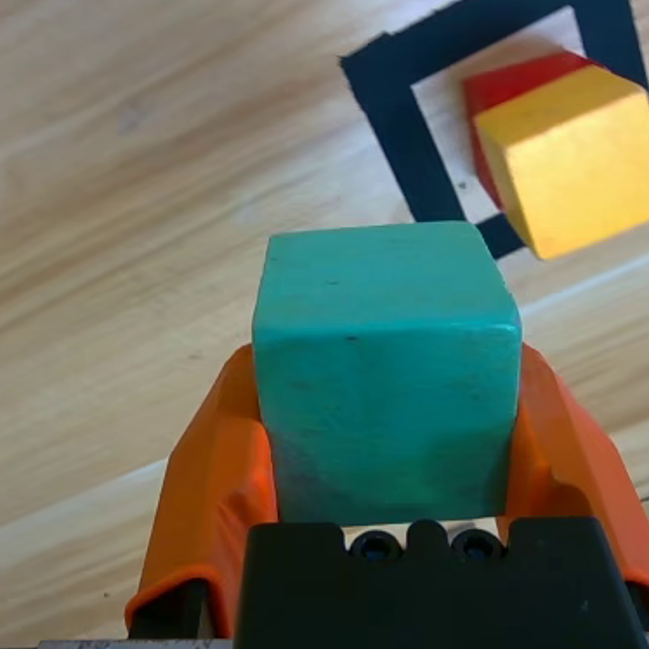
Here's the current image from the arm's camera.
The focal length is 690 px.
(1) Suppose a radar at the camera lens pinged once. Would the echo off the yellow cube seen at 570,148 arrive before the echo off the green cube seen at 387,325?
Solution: no
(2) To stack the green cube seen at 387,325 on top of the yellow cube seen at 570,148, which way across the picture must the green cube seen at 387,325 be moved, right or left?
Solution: right
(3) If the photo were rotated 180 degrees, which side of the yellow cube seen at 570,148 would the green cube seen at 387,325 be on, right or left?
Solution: right
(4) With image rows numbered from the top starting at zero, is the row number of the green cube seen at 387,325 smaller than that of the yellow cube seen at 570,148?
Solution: no
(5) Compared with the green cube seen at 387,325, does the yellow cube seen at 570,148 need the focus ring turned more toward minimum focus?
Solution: no
